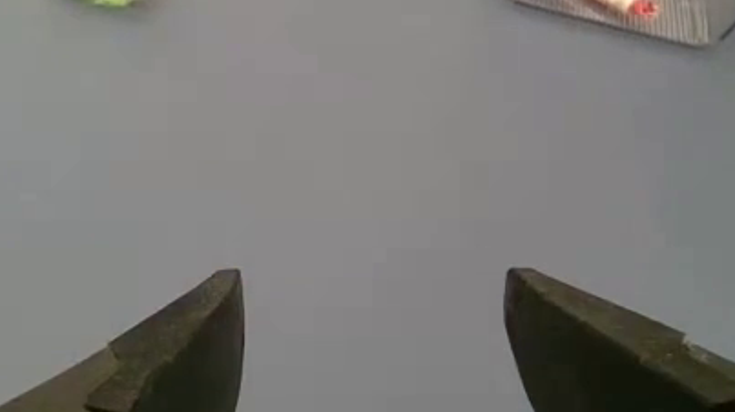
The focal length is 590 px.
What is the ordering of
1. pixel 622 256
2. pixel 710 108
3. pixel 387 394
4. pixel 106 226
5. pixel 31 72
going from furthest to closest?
1. pixel 710 108
2. pixel 31 72
3. pixel 622 256
4. pixel 106 226
5. pixel 387 394

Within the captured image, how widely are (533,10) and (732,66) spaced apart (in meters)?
0.12

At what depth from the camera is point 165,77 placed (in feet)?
0.97

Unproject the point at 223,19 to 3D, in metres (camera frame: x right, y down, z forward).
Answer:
(-0.083, -0.107, 0.332)

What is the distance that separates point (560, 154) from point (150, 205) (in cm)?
19.5

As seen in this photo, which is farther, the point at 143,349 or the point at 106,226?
the point at 106,226

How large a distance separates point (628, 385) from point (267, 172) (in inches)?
8.25

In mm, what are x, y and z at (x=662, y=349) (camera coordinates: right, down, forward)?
(36, 18, 76)

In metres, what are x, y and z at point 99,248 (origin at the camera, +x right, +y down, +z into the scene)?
(-0.107, 0.017, 0.227)

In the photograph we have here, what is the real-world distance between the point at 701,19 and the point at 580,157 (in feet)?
0.53

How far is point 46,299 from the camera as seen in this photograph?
8.29 inches

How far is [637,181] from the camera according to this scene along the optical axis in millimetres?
292

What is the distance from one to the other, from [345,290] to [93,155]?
0.13 meters

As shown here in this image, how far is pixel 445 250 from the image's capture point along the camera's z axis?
0.25 metres

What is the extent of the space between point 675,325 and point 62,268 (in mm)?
241

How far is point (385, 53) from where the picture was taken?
0.33 m

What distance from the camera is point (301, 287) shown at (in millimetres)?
230

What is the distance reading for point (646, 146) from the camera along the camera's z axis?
30.8 centimetres

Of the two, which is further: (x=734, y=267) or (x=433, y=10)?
(x=433, y=10)

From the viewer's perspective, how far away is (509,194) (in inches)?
10.86

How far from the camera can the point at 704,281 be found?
0.26 metres

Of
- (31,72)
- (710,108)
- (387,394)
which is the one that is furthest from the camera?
(710,108)

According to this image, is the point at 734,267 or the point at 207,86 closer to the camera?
the point at 734,267
